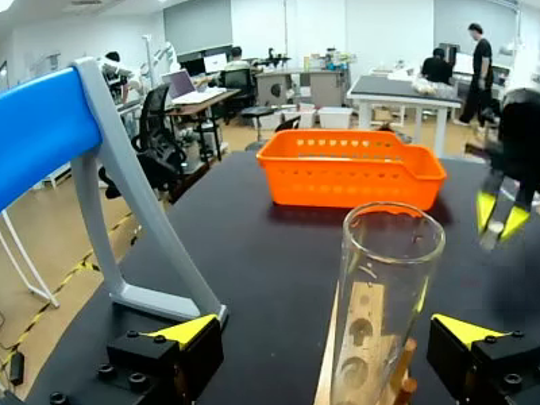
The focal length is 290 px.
Q: If you measured straight from the point at (465,137) to the point at (164,115) with a ruler, what would you get?
A: 3.56 metres.
Q: If you measured straight from the point at (159,15) to the point at (316,15) with a ruler, what would you get?
A: 3.52 metres.
Q: If you measured straight from the point at (529,285) to the point at (309,400) with a ruler, what would you get?
A: 0.30 metres.
Q: How far away from the viewer does the point at (465,137) sit?
A: 3.11 metres.
Q: Give me the depth of the point at (304,317).
A: 0.27 metres.
